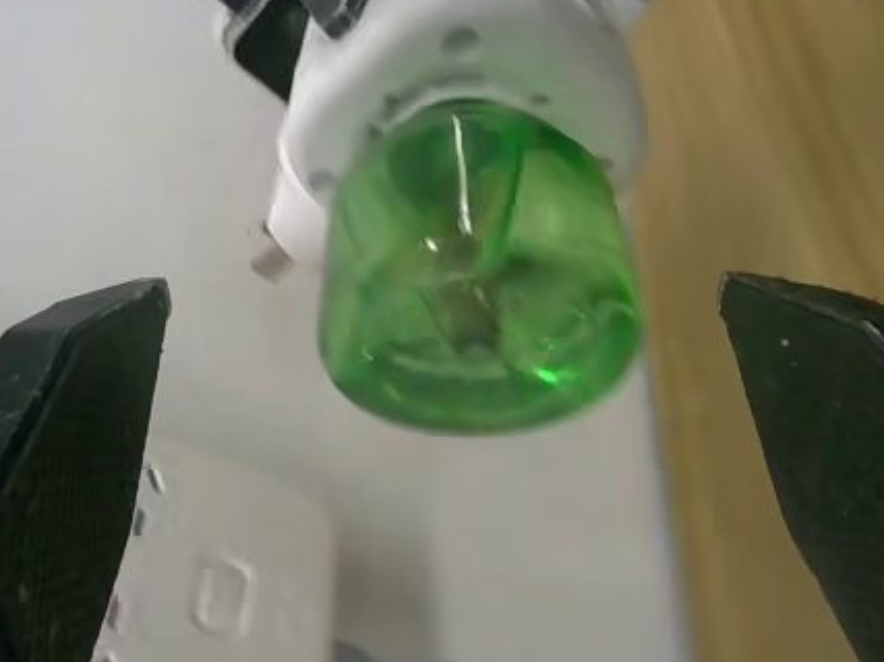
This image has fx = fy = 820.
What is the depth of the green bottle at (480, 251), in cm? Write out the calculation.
True span ≈ 4.8 cm
Opposite edges: (480, 102), (480, 433)
Span in the image = 433 − 102 = 331 px
Distance from the camera = focal length × true span ÷ span in the image = 820 × 4.8 ÷ 331 = 11.9 cm
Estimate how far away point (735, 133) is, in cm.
49.1
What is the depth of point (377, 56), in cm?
11.8
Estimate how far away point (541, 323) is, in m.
0.110
